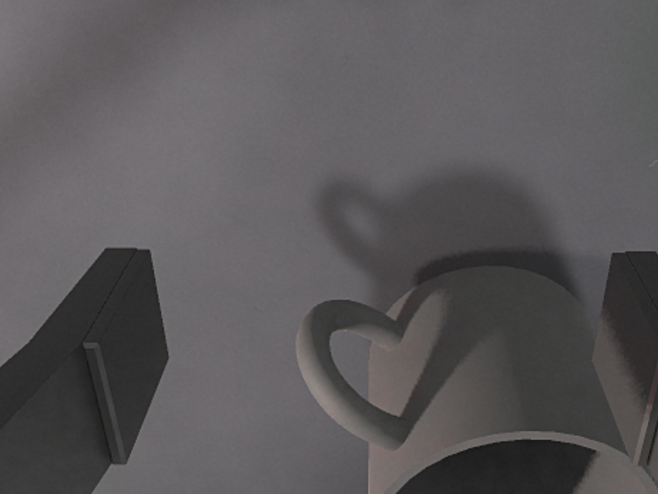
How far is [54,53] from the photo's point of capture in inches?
8.79

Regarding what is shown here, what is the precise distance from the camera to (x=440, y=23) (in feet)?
0.694

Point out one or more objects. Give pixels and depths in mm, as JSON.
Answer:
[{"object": "mug", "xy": [474, 391], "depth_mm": 206}]

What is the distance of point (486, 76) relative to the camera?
0.719 feet

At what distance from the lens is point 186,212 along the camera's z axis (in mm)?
250

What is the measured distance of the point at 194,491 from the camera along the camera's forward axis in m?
0.325

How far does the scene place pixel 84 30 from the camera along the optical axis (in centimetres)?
21.9

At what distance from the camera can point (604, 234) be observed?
24.6cm
